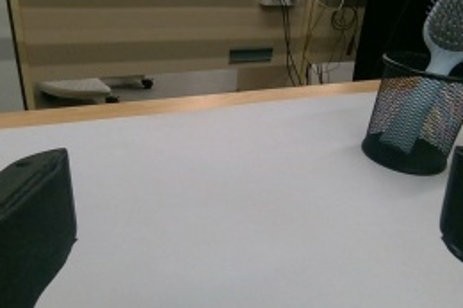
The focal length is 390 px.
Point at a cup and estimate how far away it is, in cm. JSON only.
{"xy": [424, 98], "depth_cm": 34.1}
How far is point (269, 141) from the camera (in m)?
0.412
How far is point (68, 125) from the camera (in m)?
0.411
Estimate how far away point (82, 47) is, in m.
1.383
